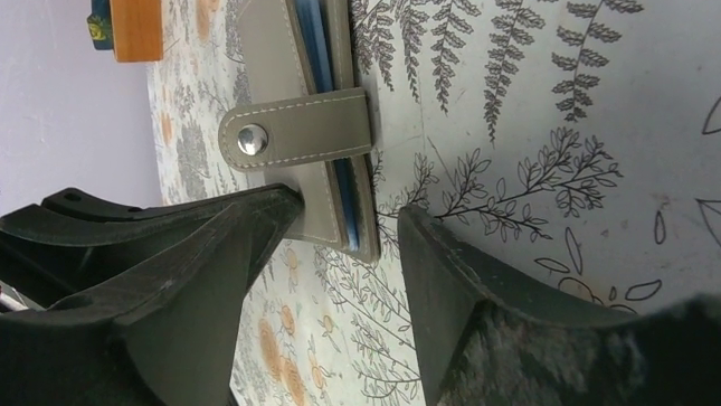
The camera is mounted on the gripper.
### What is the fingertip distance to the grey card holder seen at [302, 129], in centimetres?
2.8 cm

